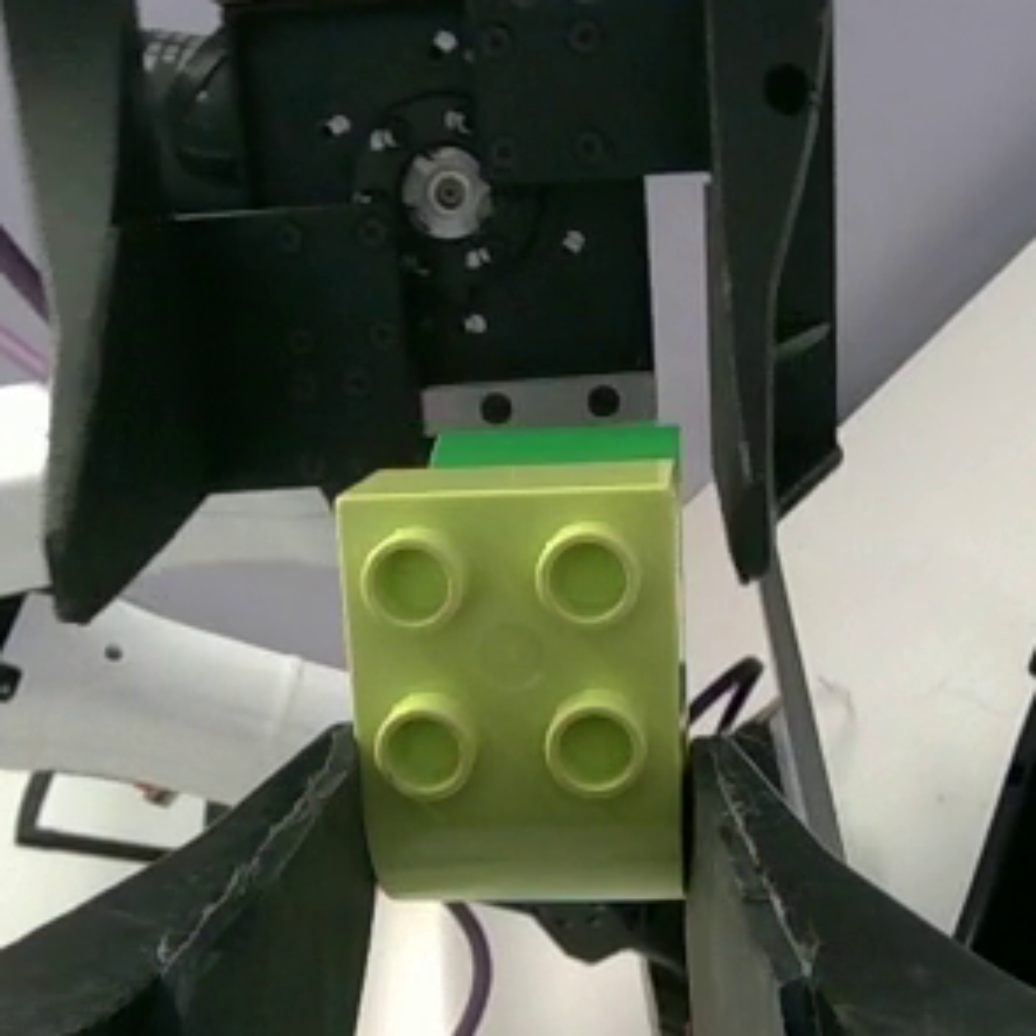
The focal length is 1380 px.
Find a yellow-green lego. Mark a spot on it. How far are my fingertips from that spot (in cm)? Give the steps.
Where the fingertips would meet: at (530, 757), depth: about 14.9 cm
Yellow-green lego: at (509, 593), depth: about 13.1 cm
Ahead = object depth - fingertip depth = 13.1 - 14.9 = -1.8 cm
Right of the fingertips: about -0.1 cm
Down from the fingertips: about -1.8 cm
Distance = sqrt(ahead^2 + right^2 + down^2) = sqrt((-1.8)^2 + (-0.1)^2 + (-1.8)^2) = 2.5 cm
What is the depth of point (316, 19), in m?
0.241
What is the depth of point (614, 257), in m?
0.252
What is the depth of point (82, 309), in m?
0.199
